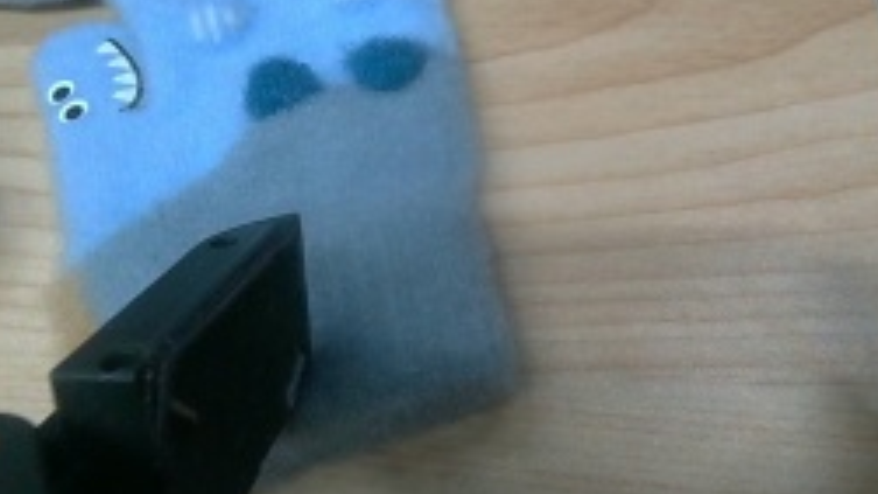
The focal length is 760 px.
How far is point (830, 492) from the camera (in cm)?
10.1
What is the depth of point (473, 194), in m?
0.117
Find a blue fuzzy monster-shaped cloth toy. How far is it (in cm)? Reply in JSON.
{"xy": [267, 96], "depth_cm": 12.9}
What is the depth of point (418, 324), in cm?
10.1
